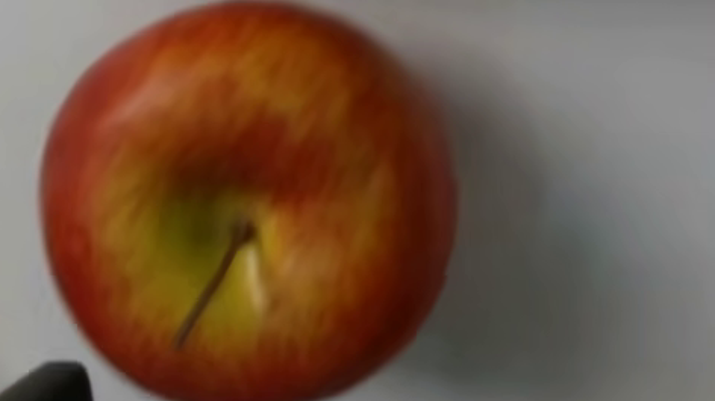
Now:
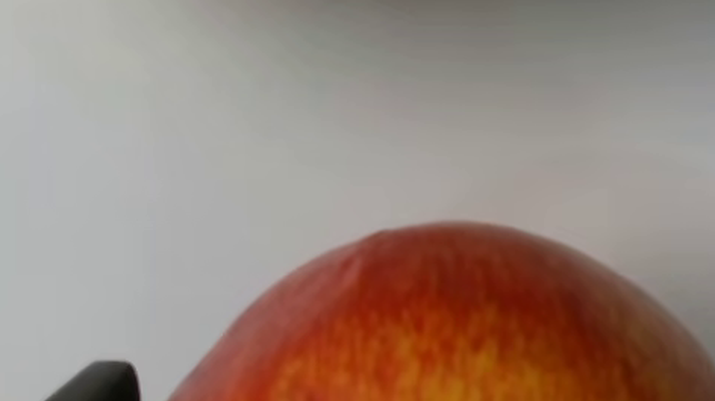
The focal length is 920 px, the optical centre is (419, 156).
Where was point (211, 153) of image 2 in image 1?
hidden
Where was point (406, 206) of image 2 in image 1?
hidden
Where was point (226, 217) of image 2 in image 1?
hidden
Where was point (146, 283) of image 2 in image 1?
hidden
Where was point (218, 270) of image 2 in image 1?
hidden
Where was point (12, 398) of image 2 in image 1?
out of view
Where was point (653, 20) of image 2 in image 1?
out of view
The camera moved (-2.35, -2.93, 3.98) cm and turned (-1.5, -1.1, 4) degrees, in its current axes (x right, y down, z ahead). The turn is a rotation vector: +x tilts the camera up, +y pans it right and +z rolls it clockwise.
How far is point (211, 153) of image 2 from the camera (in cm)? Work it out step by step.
In image 1: hidden, so can't triangulate
Depth: about 20.0 cm
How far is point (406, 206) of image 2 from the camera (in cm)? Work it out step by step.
In image 1: hidden, so can't triangulate
Depth: about 20.0 cm
